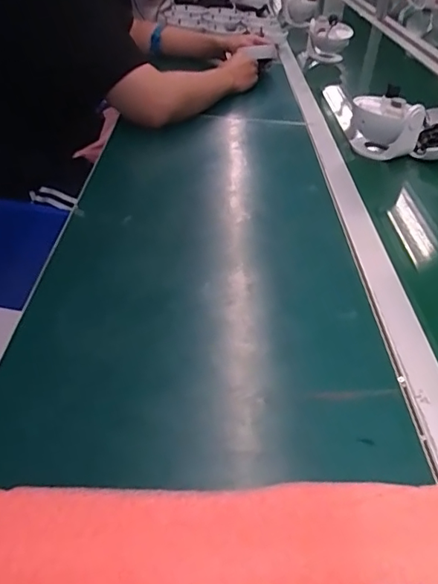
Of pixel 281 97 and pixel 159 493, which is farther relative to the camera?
pixel 281 97

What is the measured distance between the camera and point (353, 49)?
2027 mm

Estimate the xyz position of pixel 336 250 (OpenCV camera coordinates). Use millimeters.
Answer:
(136, -48, 591)

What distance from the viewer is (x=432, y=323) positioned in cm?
131.3

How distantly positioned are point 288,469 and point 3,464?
0.693 ft

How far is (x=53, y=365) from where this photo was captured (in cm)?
45.6

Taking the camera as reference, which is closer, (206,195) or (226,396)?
(226,396)

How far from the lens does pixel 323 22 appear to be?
131.7cm

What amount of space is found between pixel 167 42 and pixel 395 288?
910mm

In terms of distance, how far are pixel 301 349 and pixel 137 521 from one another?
0.736 ft

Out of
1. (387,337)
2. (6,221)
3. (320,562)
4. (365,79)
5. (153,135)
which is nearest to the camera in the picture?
(320,562)

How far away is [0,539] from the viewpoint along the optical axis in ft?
1.070

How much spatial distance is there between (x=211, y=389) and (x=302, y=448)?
0.300 feet

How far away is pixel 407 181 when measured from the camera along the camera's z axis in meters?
0.878

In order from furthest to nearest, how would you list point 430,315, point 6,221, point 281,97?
1. point 430,315
2. point 281,97
3. point 6,221

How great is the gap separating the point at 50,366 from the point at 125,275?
137 millimetres

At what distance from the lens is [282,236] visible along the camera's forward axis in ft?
2.040

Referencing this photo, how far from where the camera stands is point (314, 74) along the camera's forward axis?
137.7 centimetres

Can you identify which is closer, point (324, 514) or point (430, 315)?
point (324, 514)

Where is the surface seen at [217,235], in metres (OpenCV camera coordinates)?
(-0.002, -0.069, 0.628)

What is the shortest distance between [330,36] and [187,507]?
1276mm

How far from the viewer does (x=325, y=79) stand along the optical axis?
140.5 centimetres

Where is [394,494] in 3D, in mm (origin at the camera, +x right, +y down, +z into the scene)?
(120, 138, 357)
